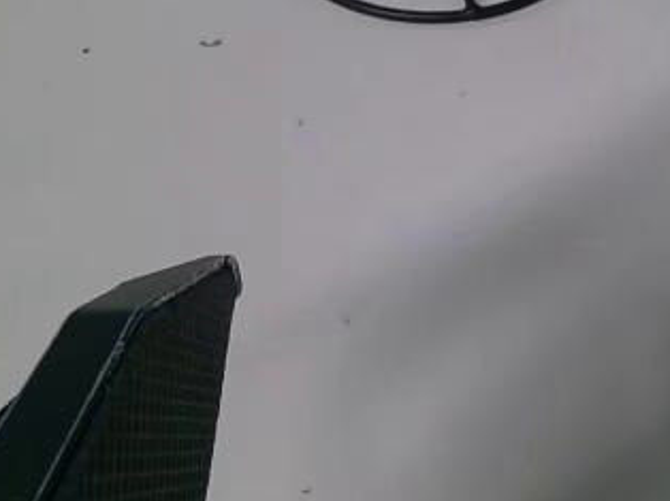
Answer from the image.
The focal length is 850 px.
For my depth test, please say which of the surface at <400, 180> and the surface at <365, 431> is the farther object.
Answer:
The surface at <400, 180>
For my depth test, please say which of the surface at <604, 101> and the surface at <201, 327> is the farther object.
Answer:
The surface at <604, 101>
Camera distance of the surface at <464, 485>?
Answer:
18.2 centimetres
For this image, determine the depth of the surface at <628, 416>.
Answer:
18.4 centimetres
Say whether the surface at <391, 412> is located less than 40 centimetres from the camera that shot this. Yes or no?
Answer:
Yes
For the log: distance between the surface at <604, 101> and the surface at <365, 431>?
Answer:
11.6 centimetres
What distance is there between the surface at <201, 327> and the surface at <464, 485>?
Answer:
10.9 centimetres
